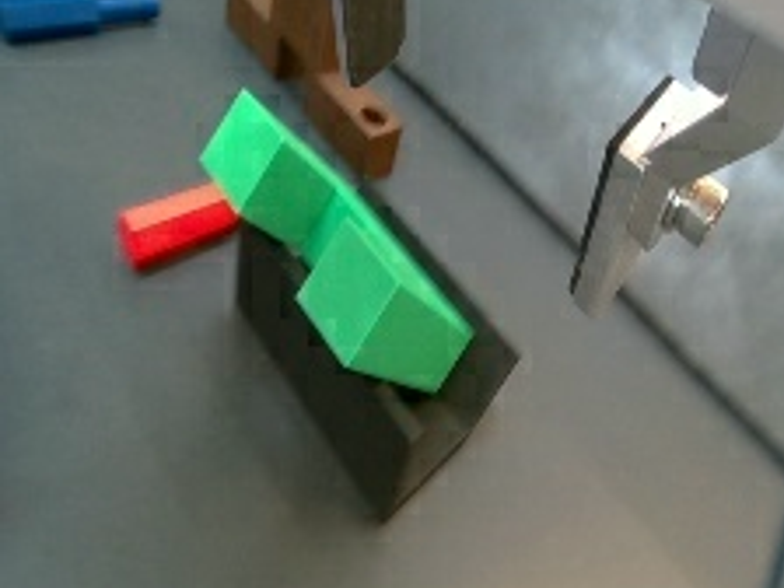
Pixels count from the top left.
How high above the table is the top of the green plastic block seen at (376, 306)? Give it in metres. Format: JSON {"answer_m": 0.093}
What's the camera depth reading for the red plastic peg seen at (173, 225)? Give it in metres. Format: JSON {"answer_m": 0.279}
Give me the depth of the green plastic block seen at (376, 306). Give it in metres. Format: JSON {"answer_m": 0.192}
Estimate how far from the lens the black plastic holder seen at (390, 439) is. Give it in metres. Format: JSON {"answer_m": 0.220}
